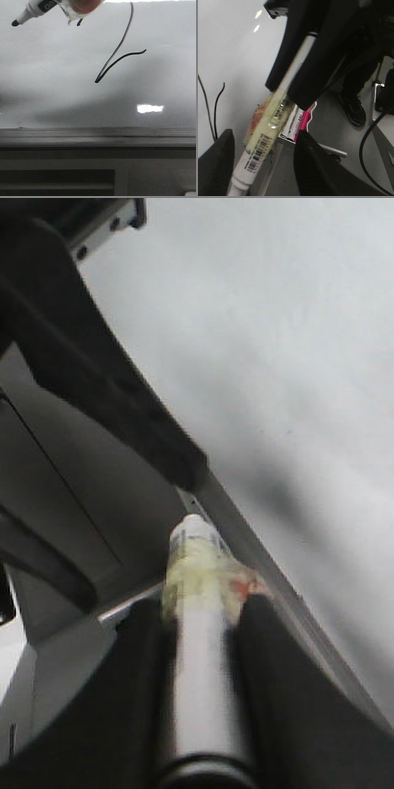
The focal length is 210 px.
Distance from the claw tips to the pink-and-white packet seen at (301, 123) is estimated at 40 cm.
Along where the gripper points, the separation between its tips and the marker seen at (265, 132) is 3 cm.
